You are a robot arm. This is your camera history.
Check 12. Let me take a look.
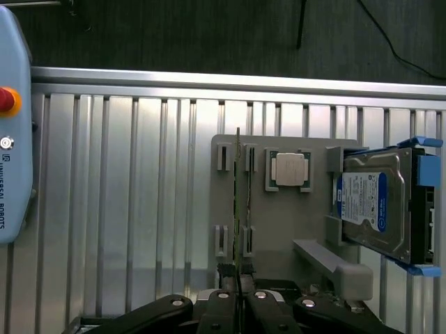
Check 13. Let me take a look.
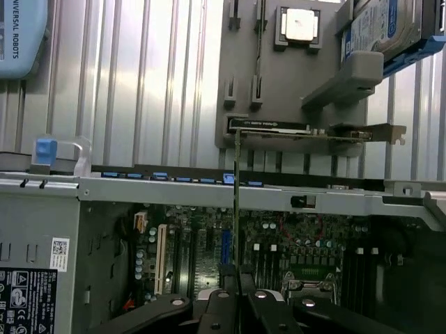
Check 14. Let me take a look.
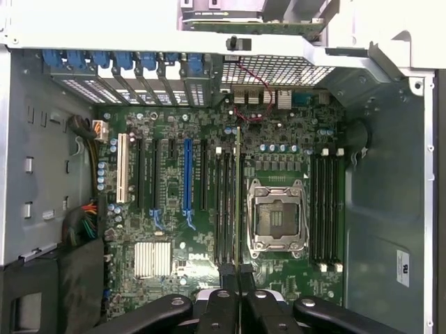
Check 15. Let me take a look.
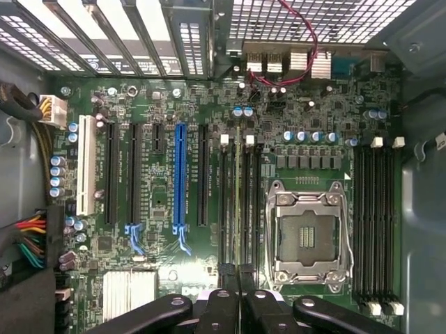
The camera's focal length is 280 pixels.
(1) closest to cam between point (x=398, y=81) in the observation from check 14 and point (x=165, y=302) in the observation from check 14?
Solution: point (x=165, y=302) in the observation from check 14
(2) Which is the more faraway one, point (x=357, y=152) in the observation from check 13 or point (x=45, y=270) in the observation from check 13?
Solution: point (x=357, y=152) in the observation from check 13
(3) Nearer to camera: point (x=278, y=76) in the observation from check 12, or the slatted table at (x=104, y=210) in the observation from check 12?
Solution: the slatted table at (x=104, y=210) in the observation from check 12
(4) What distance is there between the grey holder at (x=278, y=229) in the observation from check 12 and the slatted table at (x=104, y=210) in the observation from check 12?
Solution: 238 mm
